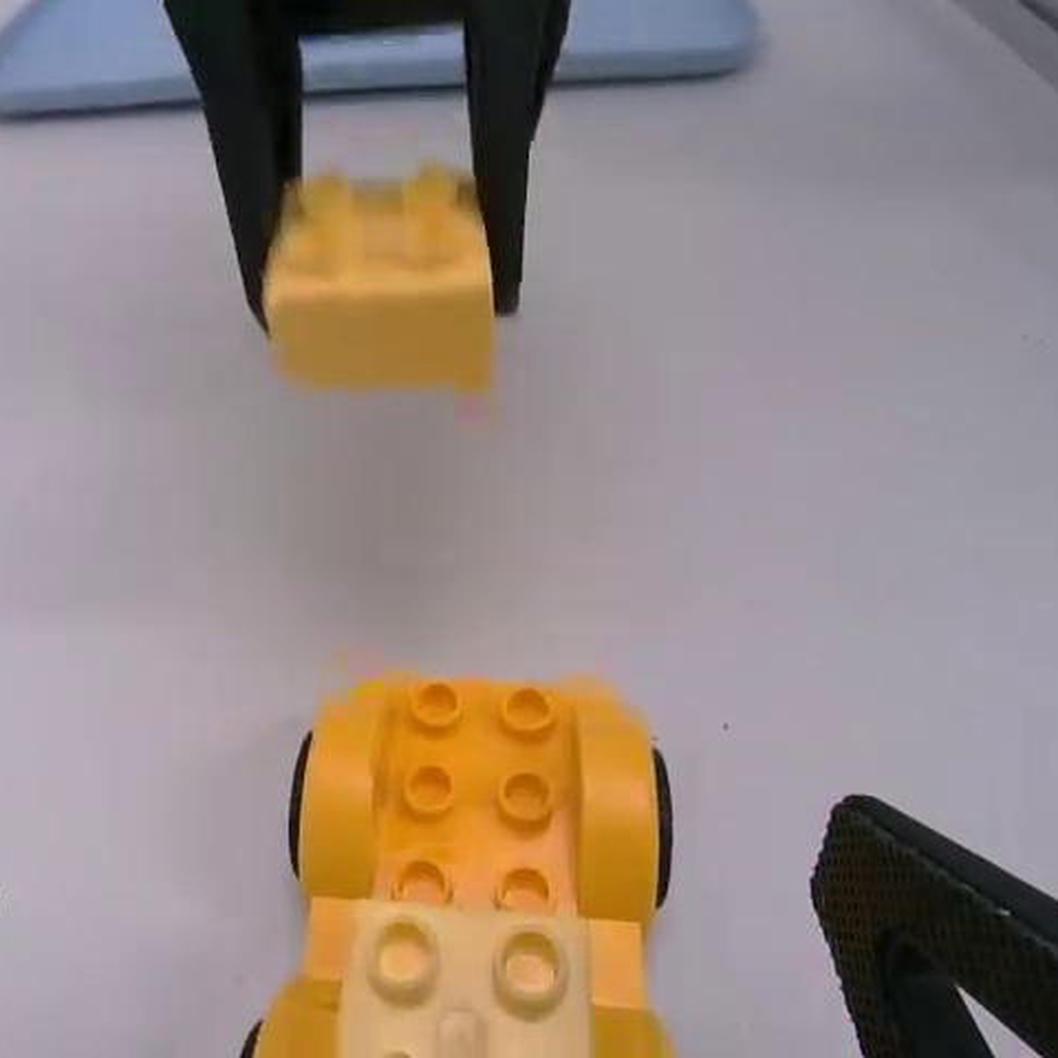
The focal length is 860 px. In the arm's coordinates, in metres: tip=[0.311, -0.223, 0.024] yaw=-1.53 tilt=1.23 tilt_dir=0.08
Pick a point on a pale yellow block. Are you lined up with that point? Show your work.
Pale yellow block: pixel (466, 995)
Where the gripper would land, going straight down: (431, 932)
Error right in the image ≈ 0.004 m
Error up in the image ≈ -0.007 m
Image right, in the arm's axes = (cos(yaw), sin(yaw)) = (cos(-1.53), sin(-1.53)) = (0.041, -0.999)
Image up, in the arm's axes = (-sin(yaw), cos(yaw)) = (0.999, 0.041)
Move = error right × image right + error up × image up = 0.004 × (0.041, -0.999) + (-0.007) × (0.999, 0.041) = (-0.007, -0.004) m
Target = tip + move = (0.311, -0.223) + (-0.007, -0.004) = (0.304, -0.227) m
Distance to move = √((-0.007)² + (-0.004)²) = 0.008 m
Lined up (within 0.02 m)? 0.008 < 0.02, so yes
